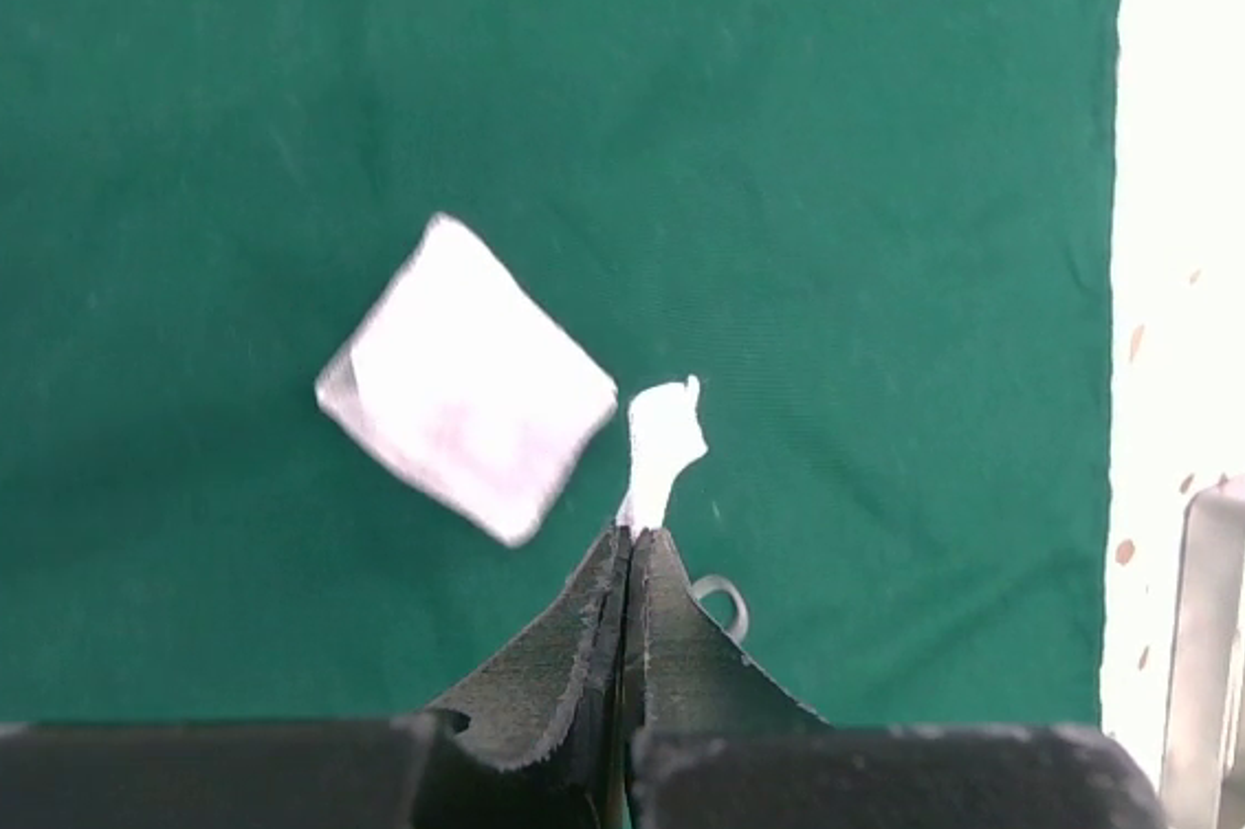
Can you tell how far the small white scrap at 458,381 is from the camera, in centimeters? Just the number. 20.5
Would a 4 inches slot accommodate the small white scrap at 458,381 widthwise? yes
